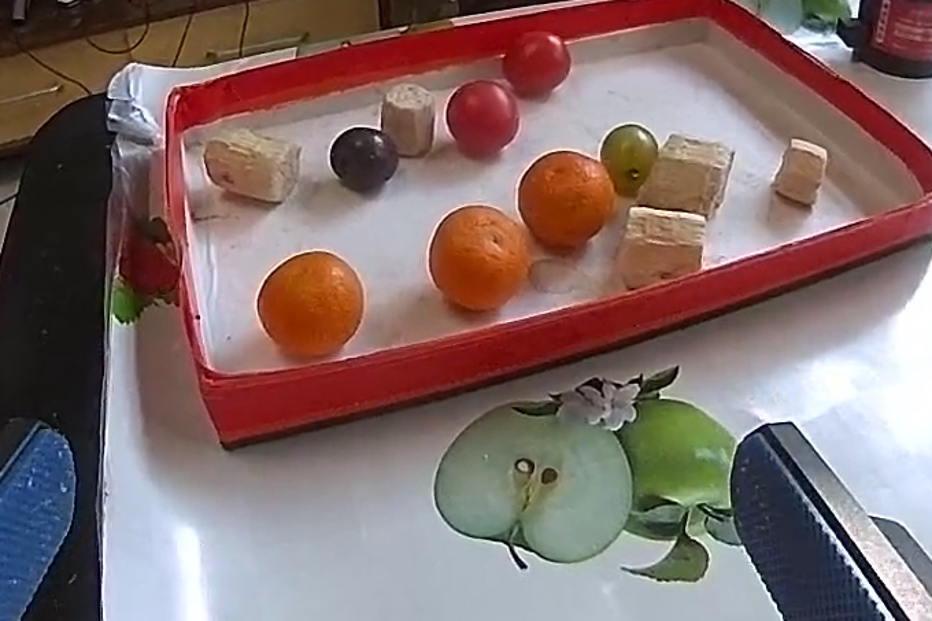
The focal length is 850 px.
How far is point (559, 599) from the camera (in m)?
0.199
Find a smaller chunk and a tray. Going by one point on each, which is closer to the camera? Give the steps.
Smaller chunk: at (250, 165), depth: about 34.6 cm
Tray: at (668, 59), depth: about 43.7 cm
Depths: 34.6 < 43.7
Closer: smaller chunk
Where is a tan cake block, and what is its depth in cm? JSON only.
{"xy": [691, 170], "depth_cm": 30.6}
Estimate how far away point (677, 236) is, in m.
0.281
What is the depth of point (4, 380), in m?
0.273
